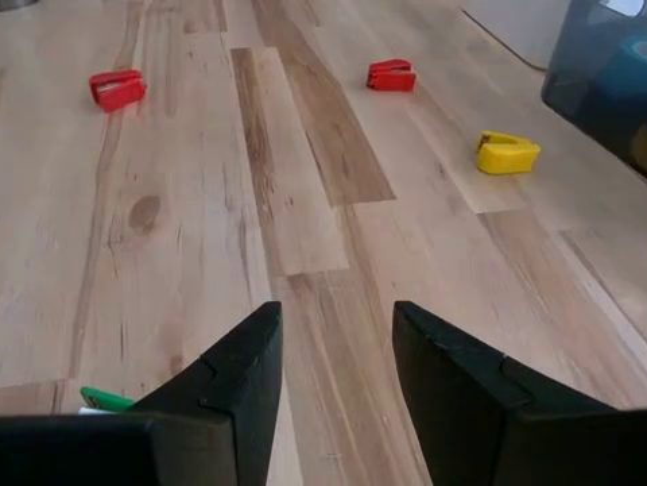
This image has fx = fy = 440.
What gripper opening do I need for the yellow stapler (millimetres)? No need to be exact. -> 27 mm
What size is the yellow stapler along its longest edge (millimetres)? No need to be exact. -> 41 mm
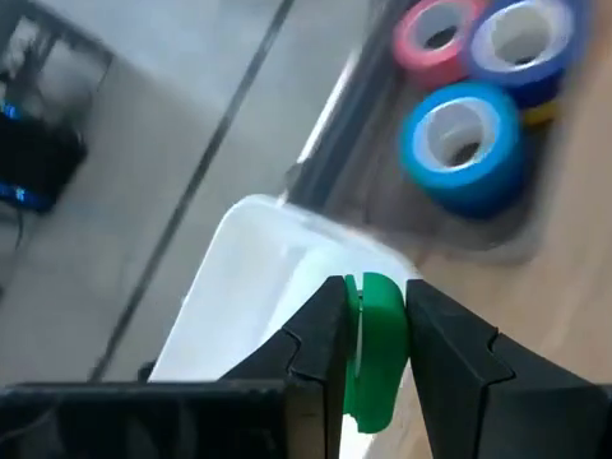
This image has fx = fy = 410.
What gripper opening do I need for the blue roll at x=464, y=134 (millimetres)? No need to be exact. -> 61 mm
